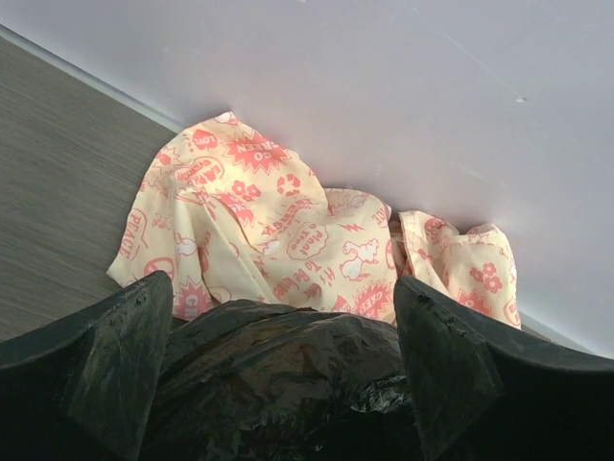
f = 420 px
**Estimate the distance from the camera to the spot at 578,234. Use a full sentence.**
The range from the camera to the spot at 578,234 is 18.8 inches.

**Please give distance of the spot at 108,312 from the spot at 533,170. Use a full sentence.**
The vector from the spot at 108,312 to the spot at 533,170 has a length of 16.4 inches.

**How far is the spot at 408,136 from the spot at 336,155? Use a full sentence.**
The segment joining the spot at 408,136 and the spot at 336,155 has a length of 3.1 inches.

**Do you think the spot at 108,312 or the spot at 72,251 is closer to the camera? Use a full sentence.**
Between the spot at 108,312 and the spot at 72,251, the one that comes first in depth is the spot at 108,312.

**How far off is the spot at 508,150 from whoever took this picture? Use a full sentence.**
Seen from the camera, the spot at 508,150 lies at a depth of 15.5 inches.

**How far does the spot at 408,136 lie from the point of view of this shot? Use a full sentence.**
From the lens, the spot at 408,136 is about 15.9 inches away.

